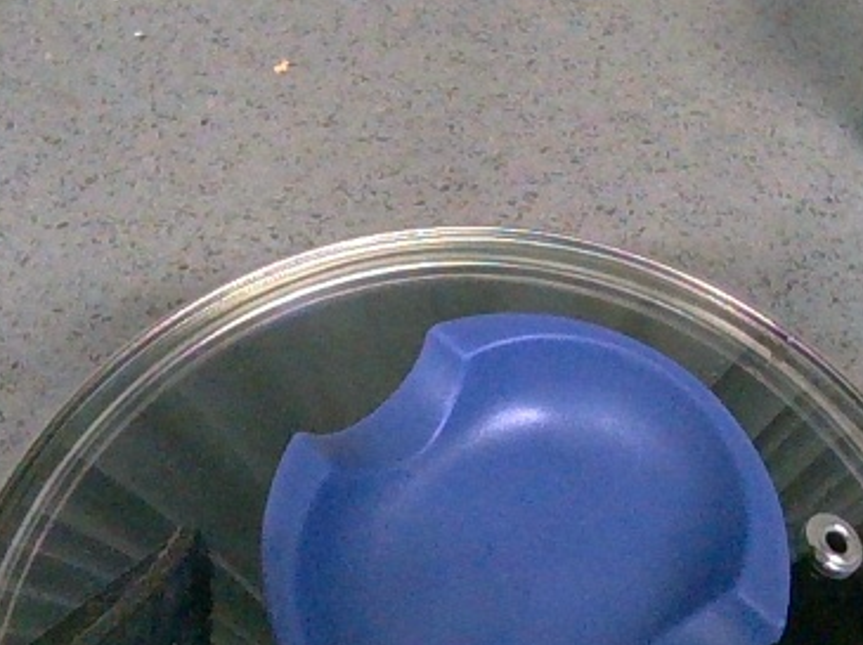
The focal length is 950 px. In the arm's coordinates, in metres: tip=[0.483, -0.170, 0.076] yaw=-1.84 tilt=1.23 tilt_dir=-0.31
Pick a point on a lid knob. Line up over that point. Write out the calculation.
Lid knob: at (521, 556)
Going straight down, the gripper lands at: (570, 587)
Offset right in the image ≈ -0.005 m
Offset up in the image ≈ 0.004 m
Image right, in the arm's axes = (cos(yaw), sin(yaw)) = (cos(-1.84), sin(-1.84)) = (-0.266, -0.964)
Image up, in the arm's axes = (-sin(yaw), cos(yaw)) = (0.964, -0.266)
Move = offset right * image right + offset up * image up = -0.005 * (-0.266, -0.964) + 0.004 * (0.964, -0.266) = (0.005, 0.004) m
Goal = tip + move = (0.483, -0.170) + (0.005, 0.004) = (0.488, -0.166) m
Distance to move = sqrt(0.005^2 + 0.004^2) = 0.006 m
Lined up already (within 0.02 m)? 0.006 < 0.02, so yes
